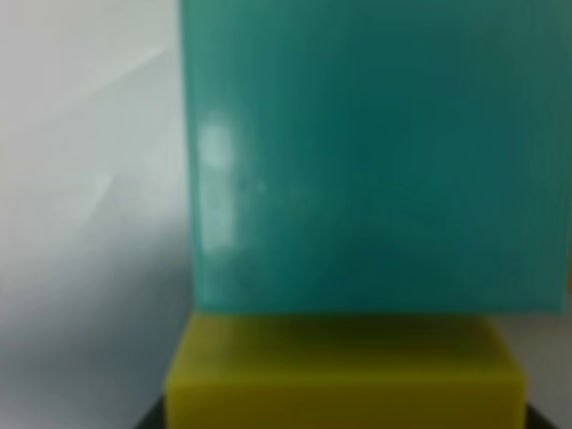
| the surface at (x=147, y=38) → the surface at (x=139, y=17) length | 4 mm. |
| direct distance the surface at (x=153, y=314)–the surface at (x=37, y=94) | 45 mm. |
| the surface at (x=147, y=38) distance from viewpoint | 122 mm. |
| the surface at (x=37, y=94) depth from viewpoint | 126 mm. |
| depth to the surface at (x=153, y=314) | 134 mm. |
